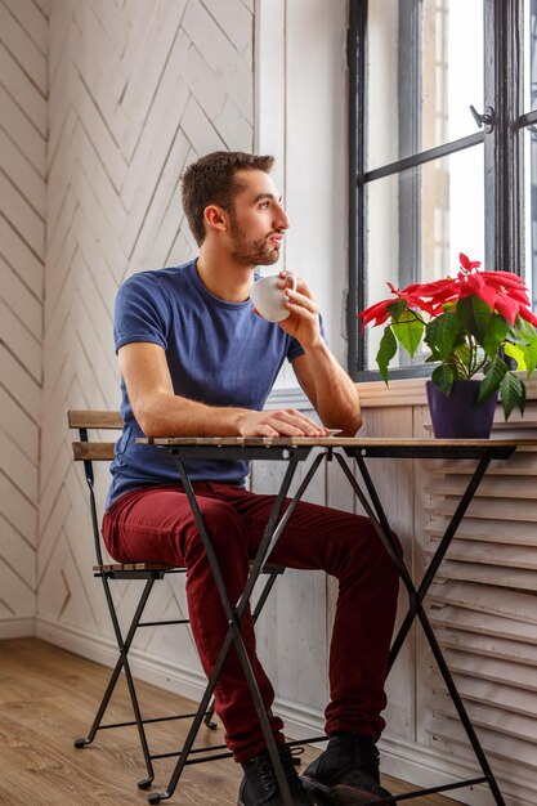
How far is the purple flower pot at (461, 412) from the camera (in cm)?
195.0
